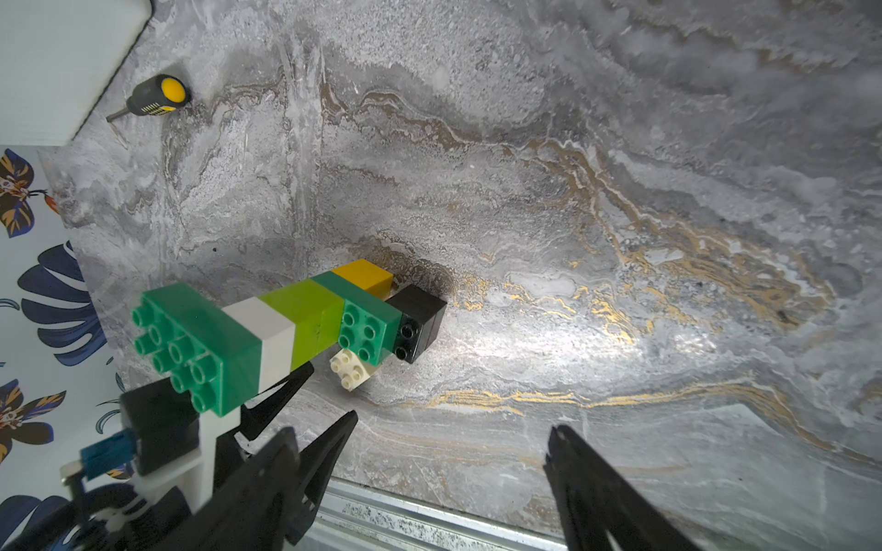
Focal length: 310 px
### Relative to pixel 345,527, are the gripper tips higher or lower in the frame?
higher

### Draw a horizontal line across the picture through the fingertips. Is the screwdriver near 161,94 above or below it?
above

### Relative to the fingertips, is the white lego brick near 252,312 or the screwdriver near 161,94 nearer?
white lego brick

